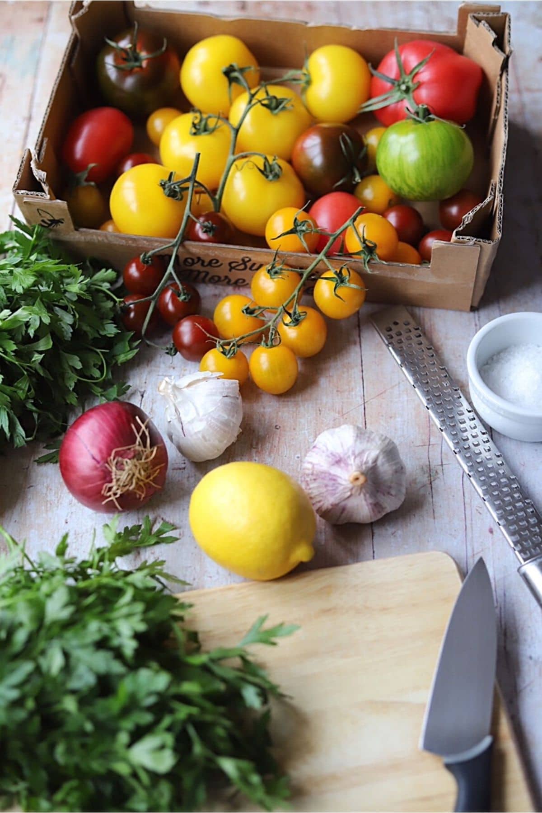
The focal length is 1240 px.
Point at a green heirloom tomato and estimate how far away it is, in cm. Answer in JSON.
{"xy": [425, 158], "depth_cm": 86.3}
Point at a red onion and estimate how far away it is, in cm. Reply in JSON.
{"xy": [113, 458], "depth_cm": 78.8}
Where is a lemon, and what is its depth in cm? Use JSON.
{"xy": [253, 520], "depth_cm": 74.6}
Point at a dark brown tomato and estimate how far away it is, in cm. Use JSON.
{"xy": [138, 72], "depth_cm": 95.5}
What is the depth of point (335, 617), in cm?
76.6
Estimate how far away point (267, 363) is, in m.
0.841
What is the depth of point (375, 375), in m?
0.883
